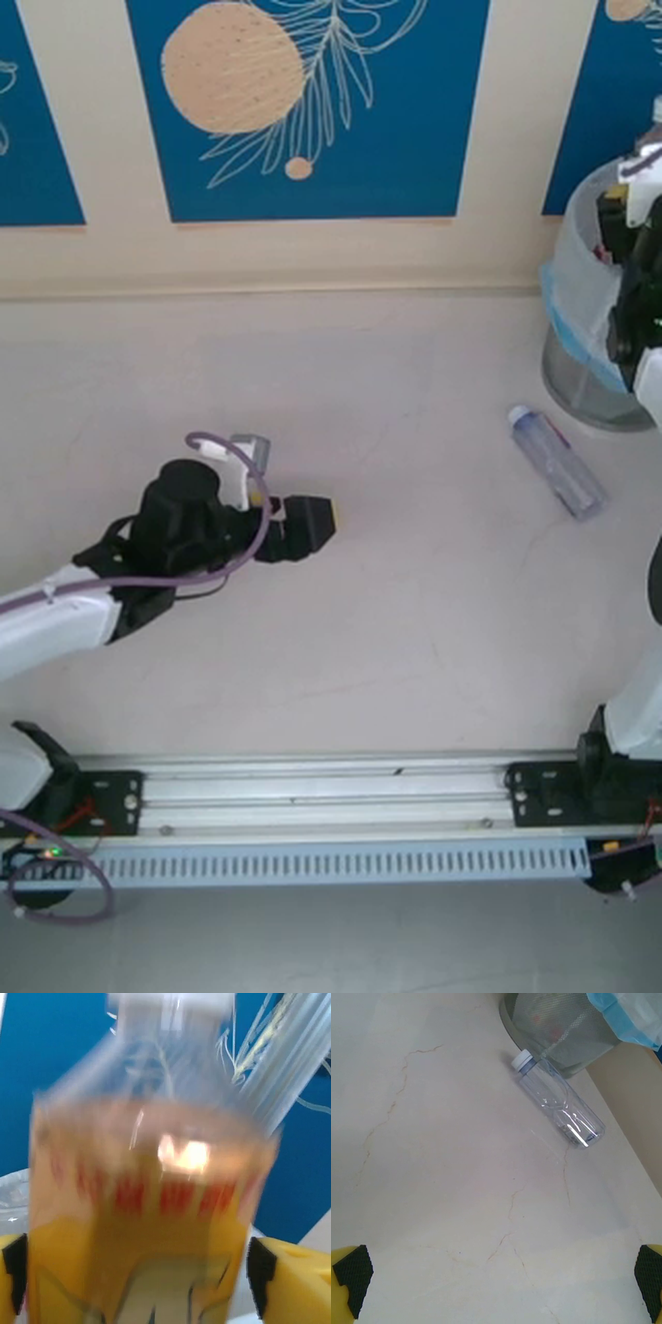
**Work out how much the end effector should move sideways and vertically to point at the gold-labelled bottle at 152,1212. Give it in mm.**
3 millimetres right, 27 millimetres up

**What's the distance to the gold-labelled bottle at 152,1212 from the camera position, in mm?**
70 millimetres

